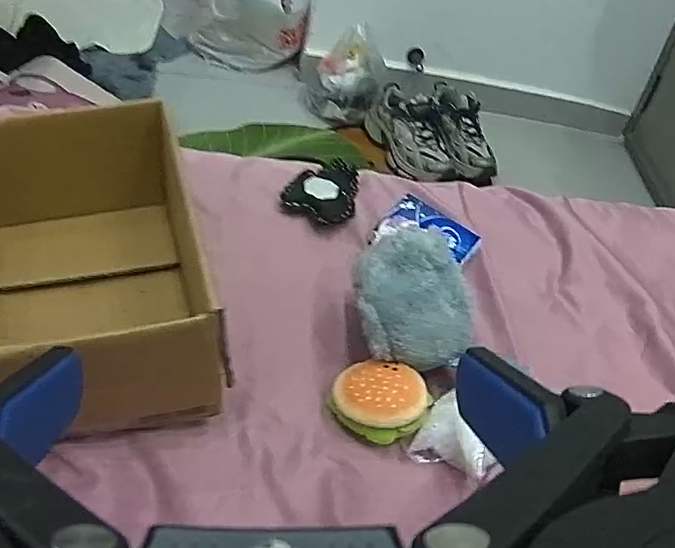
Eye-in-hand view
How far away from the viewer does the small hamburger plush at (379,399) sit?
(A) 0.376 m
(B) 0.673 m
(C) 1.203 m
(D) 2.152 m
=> (A) 0.376 m
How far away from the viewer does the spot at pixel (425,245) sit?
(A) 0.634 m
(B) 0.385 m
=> (B) 0.385 m
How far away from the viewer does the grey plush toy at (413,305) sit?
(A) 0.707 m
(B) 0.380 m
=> (B) 0.380 m
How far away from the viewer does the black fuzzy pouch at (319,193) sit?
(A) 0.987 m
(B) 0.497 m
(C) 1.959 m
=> (B) 0.497 m
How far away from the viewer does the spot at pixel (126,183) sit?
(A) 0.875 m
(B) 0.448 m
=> (B) 0.448 m
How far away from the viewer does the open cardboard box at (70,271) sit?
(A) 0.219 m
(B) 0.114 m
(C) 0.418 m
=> (C) 0.418 m
